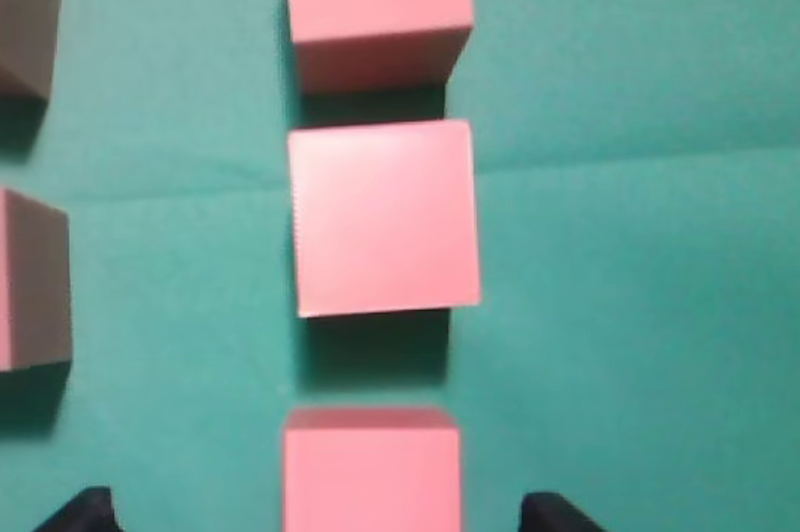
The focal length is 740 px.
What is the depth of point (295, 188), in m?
0.12
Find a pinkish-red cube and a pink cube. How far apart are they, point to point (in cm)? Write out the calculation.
Pinkish-red cube: at (364, 39), depth: about 12.3 cm
Pink cube: at (373, 484), depth: about 12.1 cm
Difference in the image plane: about 7.3 cm
Depth difference = 12.3 - 12.1 = 0.2 cm
Straight-line distance = sqrt(difference in the image plane^2 + depth difference^2) = sqrt(7.3^2 + 0.2^2) = 7.3 cm
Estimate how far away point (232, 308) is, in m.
0.15
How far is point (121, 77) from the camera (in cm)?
15.0
